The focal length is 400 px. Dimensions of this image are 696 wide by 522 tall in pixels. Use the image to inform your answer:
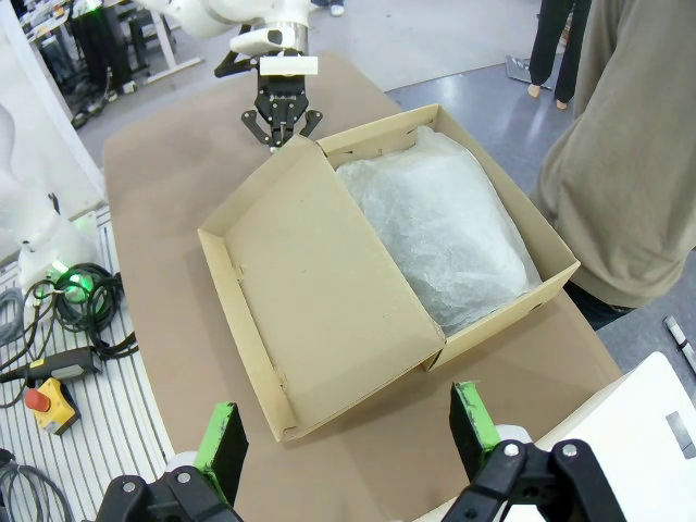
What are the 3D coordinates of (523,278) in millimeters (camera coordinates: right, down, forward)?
(206, 6, 419)

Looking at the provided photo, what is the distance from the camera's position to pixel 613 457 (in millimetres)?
280

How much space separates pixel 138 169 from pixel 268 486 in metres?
0.685

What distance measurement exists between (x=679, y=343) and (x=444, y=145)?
1371mm

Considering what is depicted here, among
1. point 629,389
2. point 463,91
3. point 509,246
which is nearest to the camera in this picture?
point 629,389

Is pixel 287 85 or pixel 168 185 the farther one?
pixel 168 185

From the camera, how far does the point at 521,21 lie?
87.27 inches

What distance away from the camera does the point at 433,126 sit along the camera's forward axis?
0.558 meters

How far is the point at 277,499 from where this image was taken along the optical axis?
0.420 meters

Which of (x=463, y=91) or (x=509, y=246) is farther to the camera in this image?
(x=463, y=91)

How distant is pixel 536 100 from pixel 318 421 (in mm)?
2072

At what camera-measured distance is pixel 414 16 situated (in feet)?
7.864

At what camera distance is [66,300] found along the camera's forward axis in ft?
2.095

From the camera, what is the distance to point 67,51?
2159mm

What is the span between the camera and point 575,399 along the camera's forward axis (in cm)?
40.7

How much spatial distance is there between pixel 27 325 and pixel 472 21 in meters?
2.932

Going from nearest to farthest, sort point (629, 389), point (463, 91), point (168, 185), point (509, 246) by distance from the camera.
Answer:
point (629, 389) < point (509, 246) < point (168, 185) < point (463, 91)

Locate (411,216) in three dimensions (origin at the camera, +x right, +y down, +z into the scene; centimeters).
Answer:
(8.3, -6.7, 46.2)

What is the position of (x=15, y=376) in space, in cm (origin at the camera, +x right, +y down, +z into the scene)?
(-64.2, 20.3, 57.2)

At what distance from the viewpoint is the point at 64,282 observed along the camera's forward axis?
0.633 m

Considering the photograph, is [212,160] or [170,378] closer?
[170,378]

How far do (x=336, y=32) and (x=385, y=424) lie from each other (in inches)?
107.72

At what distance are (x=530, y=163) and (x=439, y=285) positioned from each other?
59.64 inches
